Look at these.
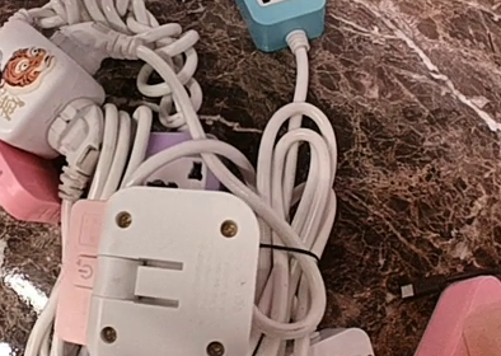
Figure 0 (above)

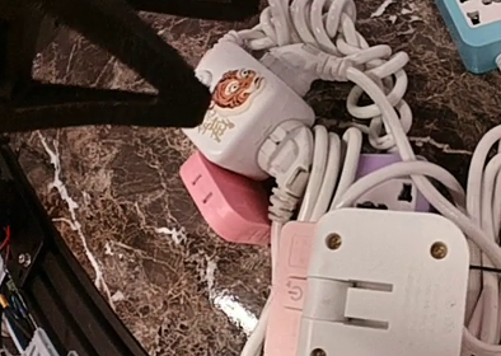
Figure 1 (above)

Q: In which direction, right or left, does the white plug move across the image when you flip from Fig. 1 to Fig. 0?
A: left
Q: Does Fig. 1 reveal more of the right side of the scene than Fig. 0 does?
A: no
